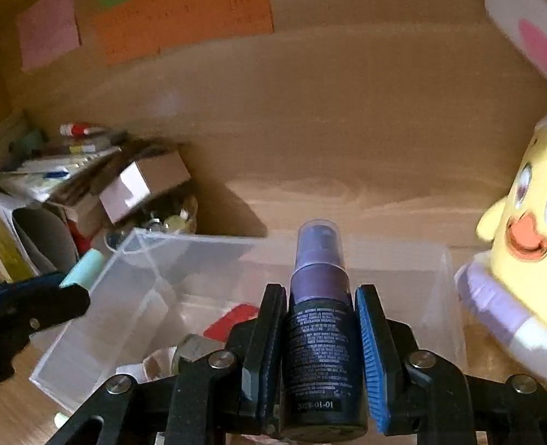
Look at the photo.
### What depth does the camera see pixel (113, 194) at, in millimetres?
313 millimetres

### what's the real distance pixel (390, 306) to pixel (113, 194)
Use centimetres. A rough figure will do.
28 centimetres

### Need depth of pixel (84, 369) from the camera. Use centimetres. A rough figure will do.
21 centimetres

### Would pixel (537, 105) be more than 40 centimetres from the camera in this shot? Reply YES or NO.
NO

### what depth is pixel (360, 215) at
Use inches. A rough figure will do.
13 inches

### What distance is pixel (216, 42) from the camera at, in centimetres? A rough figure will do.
27 centimetres

